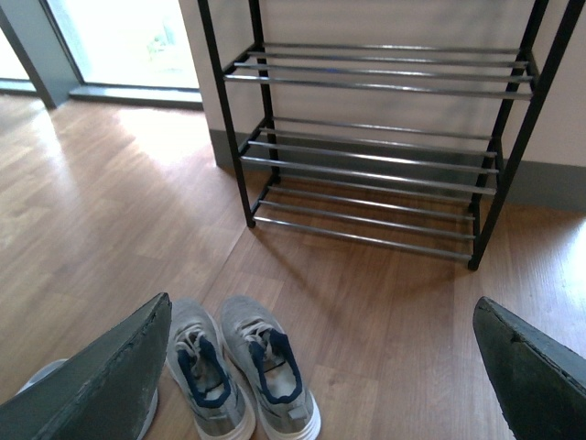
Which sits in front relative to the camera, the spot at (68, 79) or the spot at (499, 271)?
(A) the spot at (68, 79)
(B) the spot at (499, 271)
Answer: (B) the spot at (499, 271)
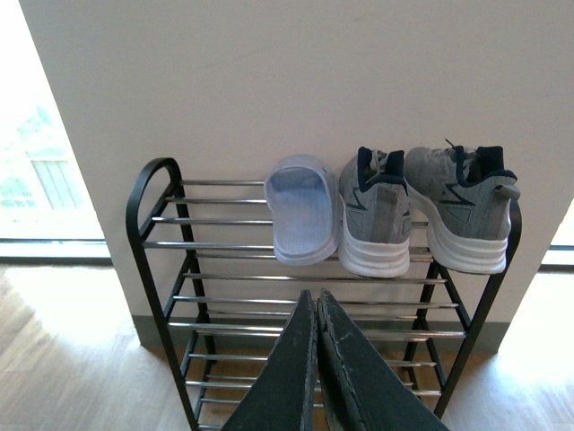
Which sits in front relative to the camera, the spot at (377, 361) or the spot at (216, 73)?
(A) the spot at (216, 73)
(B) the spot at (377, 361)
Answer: (B) the spot at (377, 361)
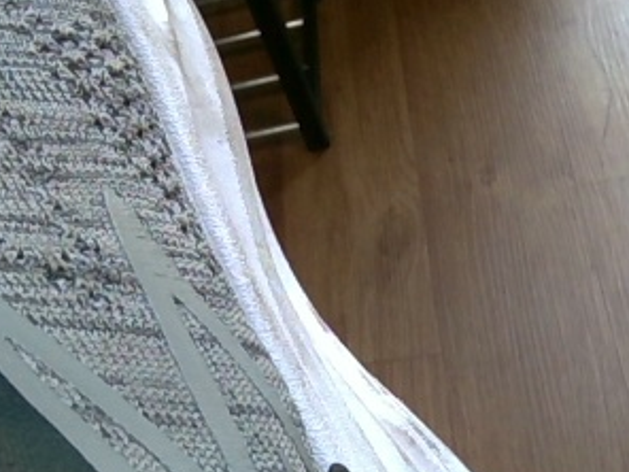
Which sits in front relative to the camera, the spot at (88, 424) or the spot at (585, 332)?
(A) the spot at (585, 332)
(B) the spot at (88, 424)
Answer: (B) the spot at (88, 424)
